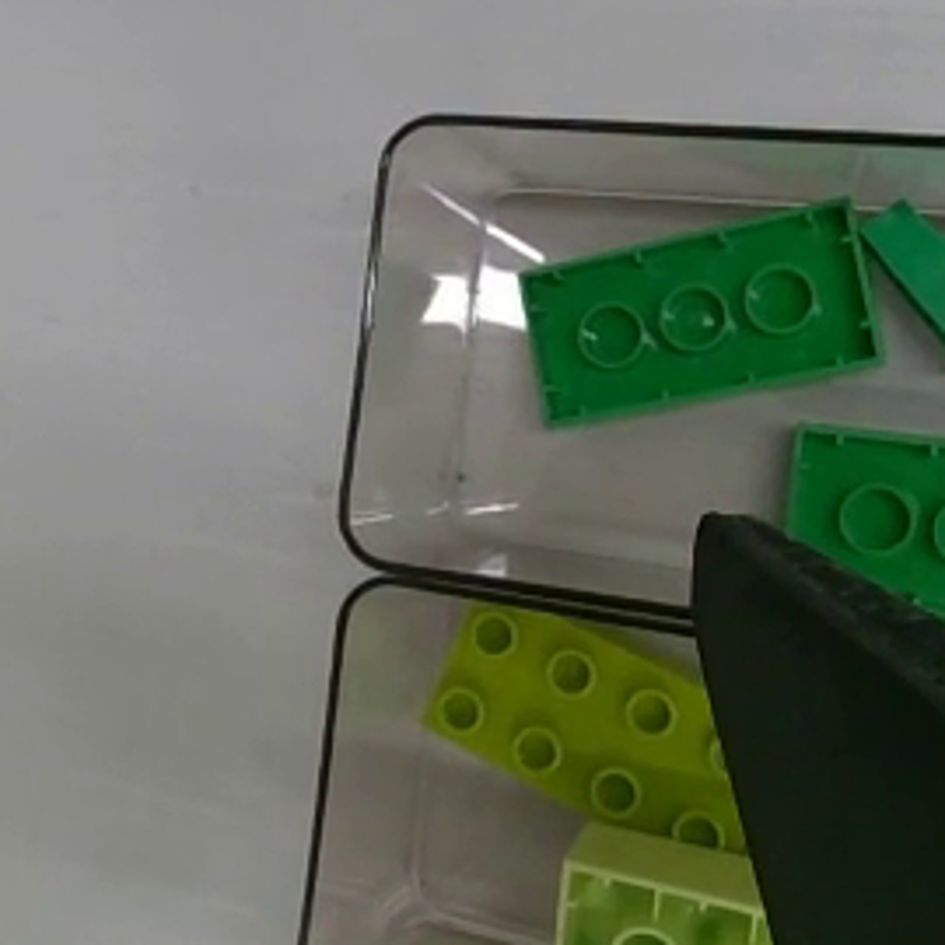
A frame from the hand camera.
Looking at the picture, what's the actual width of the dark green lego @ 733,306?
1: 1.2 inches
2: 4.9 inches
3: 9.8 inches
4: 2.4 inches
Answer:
1
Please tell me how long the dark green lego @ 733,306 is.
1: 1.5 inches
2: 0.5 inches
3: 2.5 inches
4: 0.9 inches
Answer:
3
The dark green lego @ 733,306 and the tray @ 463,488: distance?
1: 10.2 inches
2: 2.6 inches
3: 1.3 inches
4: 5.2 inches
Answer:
2
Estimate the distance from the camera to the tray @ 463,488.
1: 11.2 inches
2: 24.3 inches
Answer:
1
